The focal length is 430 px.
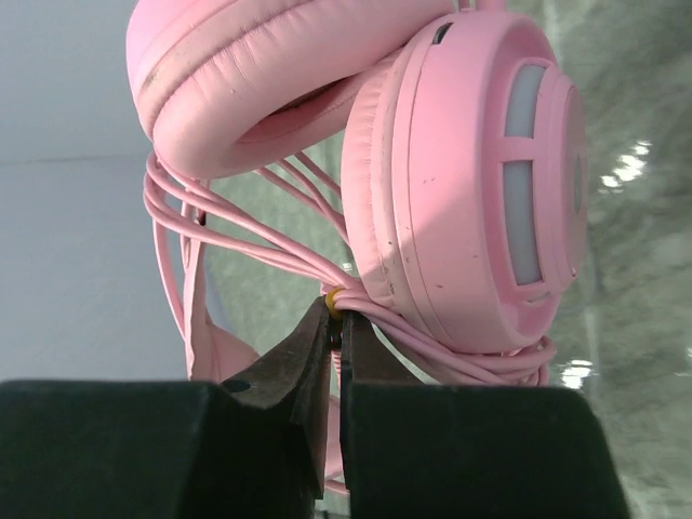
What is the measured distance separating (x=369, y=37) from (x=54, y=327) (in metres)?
0.75

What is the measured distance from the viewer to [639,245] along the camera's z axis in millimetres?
226

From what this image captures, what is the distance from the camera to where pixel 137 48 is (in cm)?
10.9

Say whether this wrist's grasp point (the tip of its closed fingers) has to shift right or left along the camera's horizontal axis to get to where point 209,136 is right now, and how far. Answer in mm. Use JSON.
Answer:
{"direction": "left", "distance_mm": 34}

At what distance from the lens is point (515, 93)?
9.7cm

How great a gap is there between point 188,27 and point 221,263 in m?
0.67

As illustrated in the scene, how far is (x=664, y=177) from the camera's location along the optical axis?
211 mm

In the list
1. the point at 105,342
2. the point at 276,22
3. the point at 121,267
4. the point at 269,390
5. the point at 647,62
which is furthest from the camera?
the point at 121,267

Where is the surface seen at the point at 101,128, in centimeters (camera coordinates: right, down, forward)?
(-43.9, -22.4, 73.1)

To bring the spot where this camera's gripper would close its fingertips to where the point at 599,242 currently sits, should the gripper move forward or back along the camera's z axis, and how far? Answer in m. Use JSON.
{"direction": "forward", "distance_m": 0.093}

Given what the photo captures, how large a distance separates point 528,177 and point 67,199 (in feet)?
2.80

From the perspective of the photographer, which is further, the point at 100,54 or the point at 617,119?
the point at 100,54

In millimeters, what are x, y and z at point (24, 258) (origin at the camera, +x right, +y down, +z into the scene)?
(-533, 3, 680)

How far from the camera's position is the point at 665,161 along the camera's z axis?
0.21 metres

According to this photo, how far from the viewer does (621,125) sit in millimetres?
222

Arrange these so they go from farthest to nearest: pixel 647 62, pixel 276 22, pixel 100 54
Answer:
pixel 100 54 > pixel 647 62 > pixel 276 22

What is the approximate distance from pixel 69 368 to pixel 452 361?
0.72 metres

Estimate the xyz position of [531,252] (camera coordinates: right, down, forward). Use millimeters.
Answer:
(45, -1, 108)

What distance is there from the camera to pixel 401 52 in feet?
0.34

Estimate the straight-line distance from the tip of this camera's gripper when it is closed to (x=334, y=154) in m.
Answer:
0.27

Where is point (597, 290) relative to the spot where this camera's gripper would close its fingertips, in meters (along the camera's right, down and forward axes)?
(0.148, 0.001, 0.099)

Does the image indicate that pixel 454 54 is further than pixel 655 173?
No

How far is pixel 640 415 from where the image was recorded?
243 mm

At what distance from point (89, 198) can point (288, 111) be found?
78.9cm

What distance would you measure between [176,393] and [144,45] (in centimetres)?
10.5

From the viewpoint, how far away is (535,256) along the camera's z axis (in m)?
0.11

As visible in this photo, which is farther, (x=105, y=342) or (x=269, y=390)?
(x=105, y=342)
